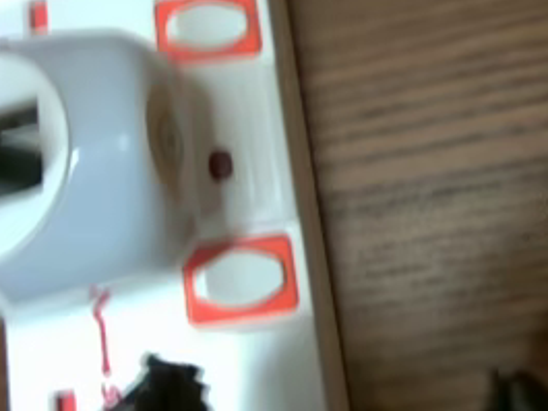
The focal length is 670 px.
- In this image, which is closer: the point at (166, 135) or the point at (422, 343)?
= point at (166, 135)
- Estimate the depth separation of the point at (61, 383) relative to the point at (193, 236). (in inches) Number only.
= 0.8
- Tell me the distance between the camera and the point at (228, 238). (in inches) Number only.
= 5.4
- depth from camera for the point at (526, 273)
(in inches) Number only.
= 5.5
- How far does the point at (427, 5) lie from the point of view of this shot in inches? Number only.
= 6.1
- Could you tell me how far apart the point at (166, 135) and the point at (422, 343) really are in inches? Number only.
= 2.8
